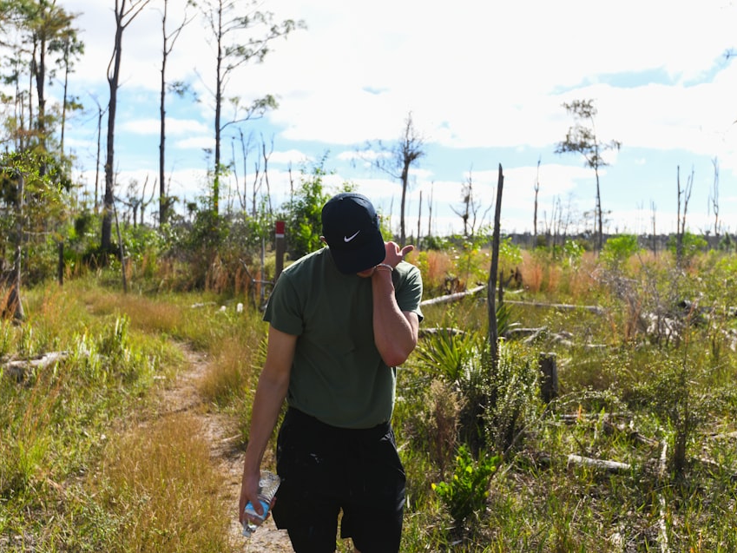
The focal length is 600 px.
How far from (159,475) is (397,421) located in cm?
179

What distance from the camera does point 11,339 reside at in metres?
5.99

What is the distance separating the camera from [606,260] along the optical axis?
13.2 m

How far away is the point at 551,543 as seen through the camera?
117 inches

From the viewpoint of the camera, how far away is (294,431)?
2.05 metres

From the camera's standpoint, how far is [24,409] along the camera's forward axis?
463 cm

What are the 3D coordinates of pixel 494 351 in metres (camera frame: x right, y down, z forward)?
(0.95, 0.56, 4.51)

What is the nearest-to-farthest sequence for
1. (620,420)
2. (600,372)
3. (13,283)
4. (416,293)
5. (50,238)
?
1. (416,293)
2. (620,420)
3. (600,372)
4. (13,283)
5. (50,238)

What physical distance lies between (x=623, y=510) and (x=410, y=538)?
4.01 feet

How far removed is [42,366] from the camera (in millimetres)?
5493

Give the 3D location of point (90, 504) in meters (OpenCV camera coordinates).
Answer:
(-1.55, 1.28, 3.30)

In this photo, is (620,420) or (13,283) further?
(13,283)

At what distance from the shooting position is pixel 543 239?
126 feet

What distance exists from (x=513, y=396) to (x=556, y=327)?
4514 mm

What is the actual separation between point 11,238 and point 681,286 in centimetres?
987

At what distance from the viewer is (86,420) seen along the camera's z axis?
4.85 m

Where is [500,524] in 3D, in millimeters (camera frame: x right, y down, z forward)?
(713, 1344, 3231)

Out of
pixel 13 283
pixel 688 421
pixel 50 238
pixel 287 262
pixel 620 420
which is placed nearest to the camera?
pixel 688 421

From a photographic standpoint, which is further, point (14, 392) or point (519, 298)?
point (519, 298)

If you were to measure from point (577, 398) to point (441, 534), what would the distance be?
90.5 inches

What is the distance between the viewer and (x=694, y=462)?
3.94m

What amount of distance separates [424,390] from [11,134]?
4.30 meters

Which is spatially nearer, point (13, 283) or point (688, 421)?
point (688, 421)
